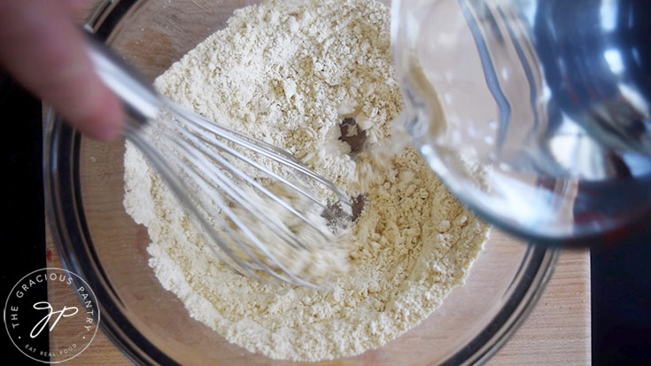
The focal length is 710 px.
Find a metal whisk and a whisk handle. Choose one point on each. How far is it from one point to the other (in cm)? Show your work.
Metal whisk: at (235, 184), depth ~ 34.5 cm
Whisk handle: at (124, 81), depth ~ 26.8 cm
Gap in the image plane ~ 5.0 cm
Depth gap = 34.5 - 26.8 = 7.7 cm
Total distance = sqrt(gap in the image plane**2 + depth gap**2) = sqrt(5.0**2 + 7.7**2) = 9.2 cm
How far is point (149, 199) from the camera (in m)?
0.360
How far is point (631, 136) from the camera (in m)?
0.324
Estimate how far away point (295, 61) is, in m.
0.378
